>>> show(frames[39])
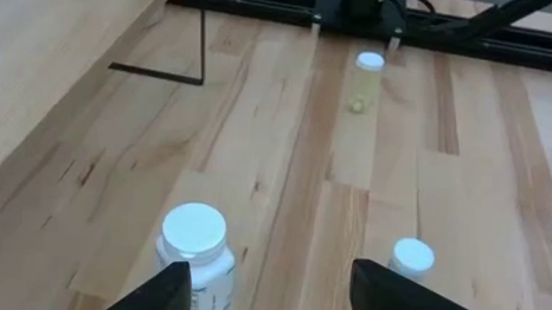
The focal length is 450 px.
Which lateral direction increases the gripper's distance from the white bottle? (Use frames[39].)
right

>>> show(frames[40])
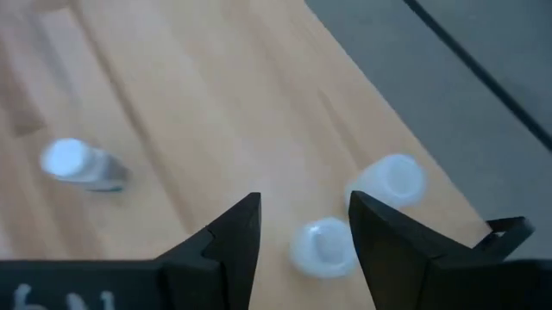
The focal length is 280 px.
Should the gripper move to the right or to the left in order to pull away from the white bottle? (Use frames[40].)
left

